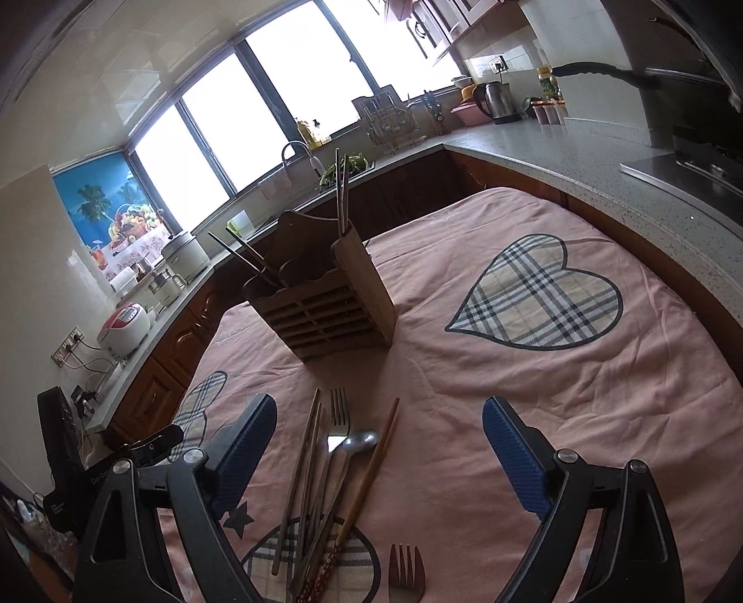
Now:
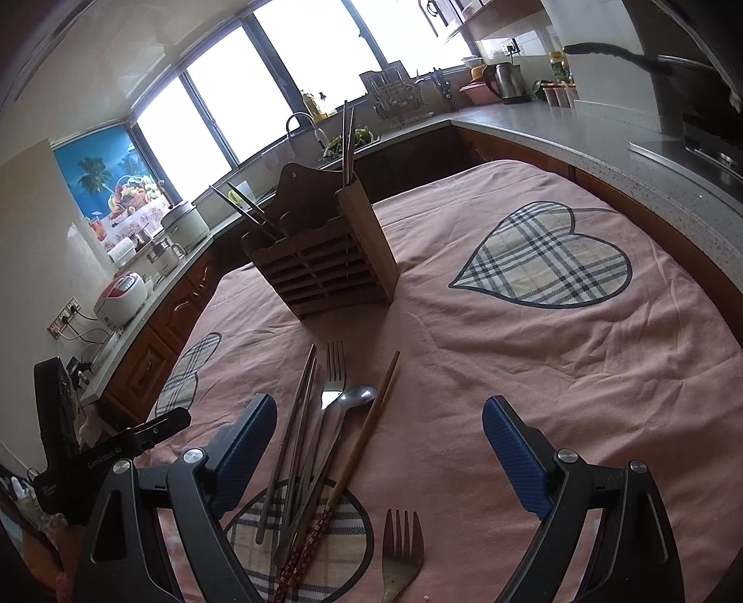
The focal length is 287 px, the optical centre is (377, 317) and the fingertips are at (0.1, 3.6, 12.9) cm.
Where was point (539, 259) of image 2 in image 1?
[532, 299]
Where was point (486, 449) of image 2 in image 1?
[479, 489]
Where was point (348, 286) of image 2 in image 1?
[348, 332]
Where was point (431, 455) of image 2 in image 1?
[430, 496]
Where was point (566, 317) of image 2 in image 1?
[557, 359]
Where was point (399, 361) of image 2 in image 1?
[399, 406]
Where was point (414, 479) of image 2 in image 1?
[415, 517]
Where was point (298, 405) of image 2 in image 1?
[306, 448]
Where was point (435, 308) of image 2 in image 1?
[432, 352]
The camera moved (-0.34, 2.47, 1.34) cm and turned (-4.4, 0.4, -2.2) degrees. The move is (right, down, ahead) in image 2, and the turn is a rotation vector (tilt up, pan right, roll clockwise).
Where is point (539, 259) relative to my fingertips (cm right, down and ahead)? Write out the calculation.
Match in image 1: (532, 299)
Lens distortion: too large to triangulate
Estimated depth ≈ 24.6 cm
Right of the camera ≈ 16.0 cm
Down from the camera ≈ -5.7 cm
Offset = (right, down, depth) - fingertips = (16.0, -5.7, 24.6) - (0.1, 3.6, 12.9) = (15.9, -9.3, 11.7) cm
Between the fingers? no
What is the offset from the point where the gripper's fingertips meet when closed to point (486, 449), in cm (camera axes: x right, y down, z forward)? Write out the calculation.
Match in image 1: (479, 489)
Lens distortion: too large to triangulate
Estimated depth ≈ 15.2 cm
Right of the camera ≈ 6.7 cm
Down from the camera ≈ 8.1 cm
Offset = (right, down, depth) - fingertips = (6.7, 8.1, 15.2) - (0.1, 3.6, 12.9) = (6.6, 4.5, 2.3) cm
Between the fingers? no
